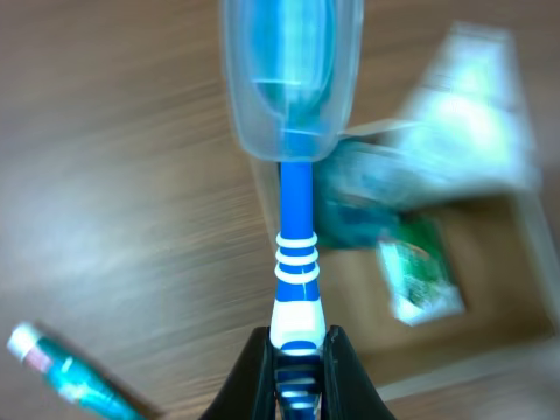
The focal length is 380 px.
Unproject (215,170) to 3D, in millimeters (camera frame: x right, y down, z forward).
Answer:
(-63, -38, 377)

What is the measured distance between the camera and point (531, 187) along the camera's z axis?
0.37m

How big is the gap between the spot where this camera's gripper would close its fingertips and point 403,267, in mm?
266

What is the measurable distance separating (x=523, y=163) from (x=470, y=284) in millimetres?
136

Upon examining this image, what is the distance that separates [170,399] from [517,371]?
1.071 feet

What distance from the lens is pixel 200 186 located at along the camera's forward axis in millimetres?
376

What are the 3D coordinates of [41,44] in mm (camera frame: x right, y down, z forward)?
(-244, -169, 399)

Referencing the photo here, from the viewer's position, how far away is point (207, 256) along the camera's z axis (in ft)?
1.20

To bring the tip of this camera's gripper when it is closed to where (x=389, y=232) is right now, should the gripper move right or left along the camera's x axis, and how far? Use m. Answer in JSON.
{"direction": "right", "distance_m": 0.096}

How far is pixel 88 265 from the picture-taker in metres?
0.37

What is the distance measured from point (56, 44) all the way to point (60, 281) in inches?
9.45

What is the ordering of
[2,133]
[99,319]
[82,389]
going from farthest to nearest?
[2,133]
[99,319]
[82,389]

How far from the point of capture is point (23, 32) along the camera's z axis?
1.316ft

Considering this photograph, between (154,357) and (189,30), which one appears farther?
(189,30)

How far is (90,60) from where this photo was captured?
39.5cm

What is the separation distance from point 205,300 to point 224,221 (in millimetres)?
77

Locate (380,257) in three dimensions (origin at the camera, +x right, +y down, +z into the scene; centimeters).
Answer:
(9.8, 4.6, 36.1)

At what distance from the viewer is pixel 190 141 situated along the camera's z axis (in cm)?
38.2

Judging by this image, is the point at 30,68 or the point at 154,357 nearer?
the point at 154,357

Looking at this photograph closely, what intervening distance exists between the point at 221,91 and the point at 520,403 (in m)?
0.42

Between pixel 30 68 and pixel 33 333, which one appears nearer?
pixel 33 333

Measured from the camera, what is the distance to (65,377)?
33.6cm

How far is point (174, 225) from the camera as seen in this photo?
0.37 m

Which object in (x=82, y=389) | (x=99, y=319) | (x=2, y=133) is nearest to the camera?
(x=82, y=389)

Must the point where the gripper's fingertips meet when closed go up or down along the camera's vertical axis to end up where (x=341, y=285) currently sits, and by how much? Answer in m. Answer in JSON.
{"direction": "down", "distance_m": 0.038}

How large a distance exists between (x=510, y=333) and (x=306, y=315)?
1.174ft

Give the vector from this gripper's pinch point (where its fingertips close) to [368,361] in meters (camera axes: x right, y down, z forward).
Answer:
(0.078, 0.108, 0.255)
